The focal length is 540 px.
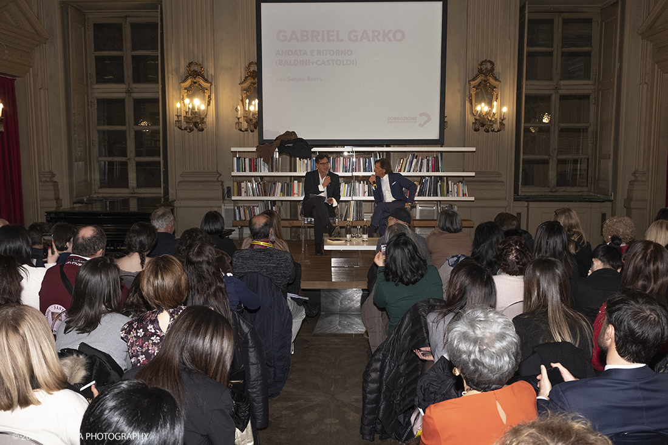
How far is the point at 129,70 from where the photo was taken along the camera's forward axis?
31.1 ft

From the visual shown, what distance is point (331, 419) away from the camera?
3426mm

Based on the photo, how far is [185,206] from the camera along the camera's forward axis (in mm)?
8578

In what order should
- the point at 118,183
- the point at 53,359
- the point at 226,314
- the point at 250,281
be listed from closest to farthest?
the point at 53,359 < the point at 226,314 < the point at 250,281 < the point at 118,183

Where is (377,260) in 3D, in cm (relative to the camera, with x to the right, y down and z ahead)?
(27, 24, 338)

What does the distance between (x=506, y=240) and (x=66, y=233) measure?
2.93 m

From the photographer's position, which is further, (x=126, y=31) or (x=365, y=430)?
(x=126, y=31)

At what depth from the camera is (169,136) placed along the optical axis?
28.4 feet

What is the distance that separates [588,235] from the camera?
8875 millimetres

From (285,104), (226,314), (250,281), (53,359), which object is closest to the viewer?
(53,359)

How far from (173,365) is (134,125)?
347 inches

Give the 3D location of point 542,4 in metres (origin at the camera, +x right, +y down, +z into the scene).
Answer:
(3.45, -3.60, 8.85)

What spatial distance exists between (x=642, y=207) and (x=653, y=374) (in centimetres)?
772

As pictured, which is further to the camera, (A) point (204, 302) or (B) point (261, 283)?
(B) point (261, 283)

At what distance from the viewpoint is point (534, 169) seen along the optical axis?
31.6 feet

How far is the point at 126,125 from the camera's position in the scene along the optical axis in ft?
31.7

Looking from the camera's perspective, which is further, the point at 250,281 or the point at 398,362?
the point at 250,281

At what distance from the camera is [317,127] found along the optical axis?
8.35 m

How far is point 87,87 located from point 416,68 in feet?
18.8

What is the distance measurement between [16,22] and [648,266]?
341 inches

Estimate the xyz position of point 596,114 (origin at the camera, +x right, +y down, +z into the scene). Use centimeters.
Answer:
(457, -189, 935)

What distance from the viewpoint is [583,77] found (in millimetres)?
9367

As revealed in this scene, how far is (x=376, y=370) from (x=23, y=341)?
171cm
